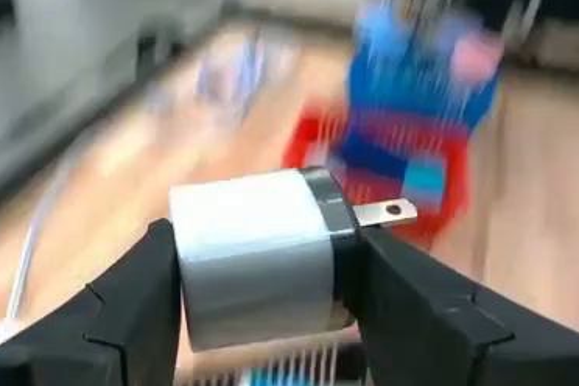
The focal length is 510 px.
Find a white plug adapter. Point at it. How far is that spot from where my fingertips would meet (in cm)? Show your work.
Where the fingertips would meet: pixel (269, 242), depth ≈ 11.0 cm
White plug adapter: pixel (262, 257), depth ≈ 8.9 cm
Ahead = object depth - fingertip depth = 8.9 - 11.0 = -2.1 cm
Right of the fingertips ≈ -0.3 cm
Down from the fingertips ≈ -0.1 cm
Total distance = sqrt(ahead^2 + right^2 + down^2) = sqrt((-2.1)^2 + (-0.3)^2 + (-0.1)^2) = 2.1 cm
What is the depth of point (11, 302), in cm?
37.8
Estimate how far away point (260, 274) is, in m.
0.089
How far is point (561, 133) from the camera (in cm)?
56.5
